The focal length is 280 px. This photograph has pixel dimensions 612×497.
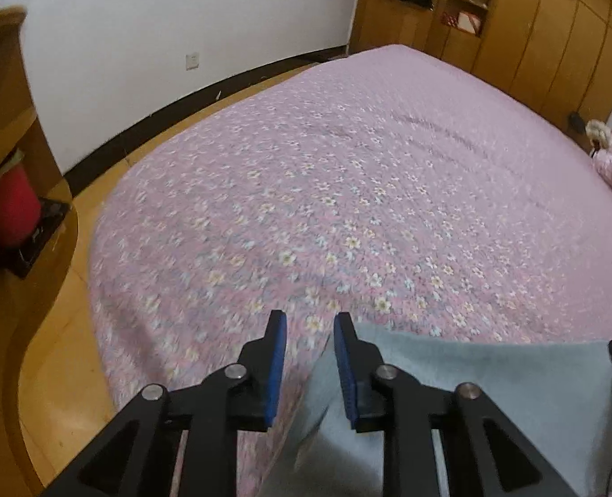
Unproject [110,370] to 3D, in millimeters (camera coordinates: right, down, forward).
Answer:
(-130, 81, 135)

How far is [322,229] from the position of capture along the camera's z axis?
19.5 centimetres

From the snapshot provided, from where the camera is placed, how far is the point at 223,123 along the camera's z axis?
0.267 metres

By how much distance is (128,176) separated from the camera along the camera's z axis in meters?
0.205

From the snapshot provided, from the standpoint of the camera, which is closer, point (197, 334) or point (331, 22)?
point (197, 334)

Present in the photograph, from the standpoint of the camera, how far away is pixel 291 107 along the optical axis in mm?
308

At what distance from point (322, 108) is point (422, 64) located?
0.713m

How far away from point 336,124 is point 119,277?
268 mm

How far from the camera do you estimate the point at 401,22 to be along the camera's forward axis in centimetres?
173.8

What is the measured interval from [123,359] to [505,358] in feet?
0.828

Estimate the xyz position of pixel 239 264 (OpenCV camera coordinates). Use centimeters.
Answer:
(-4.2, 1.0, 17.0)

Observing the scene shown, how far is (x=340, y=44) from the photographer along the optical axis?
6.510 ft

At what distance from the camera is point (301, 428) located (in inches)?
4.76

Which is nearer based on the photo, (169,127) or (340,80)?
(340,80)

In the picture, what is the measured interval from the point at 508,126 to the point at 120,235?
2.532 feet

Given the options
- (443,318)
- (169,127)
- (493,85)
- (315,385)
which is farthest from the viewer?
(493,85)

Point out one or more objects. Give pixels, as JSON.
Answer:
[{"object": "wardrobe shelf", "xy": [463, 18]}]

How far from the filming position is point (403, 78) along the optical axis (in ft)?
1.650
